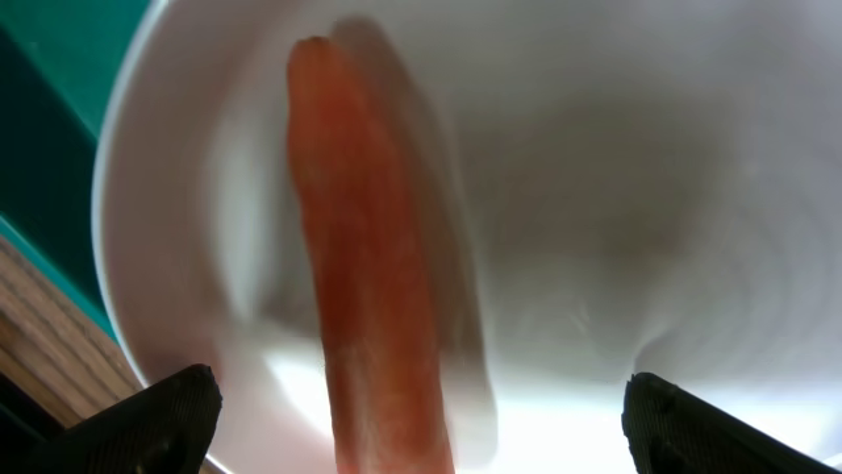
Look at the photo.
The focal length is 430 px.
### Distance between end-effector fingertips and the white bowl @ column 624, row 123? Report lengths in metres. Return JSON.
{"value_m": 0.068}

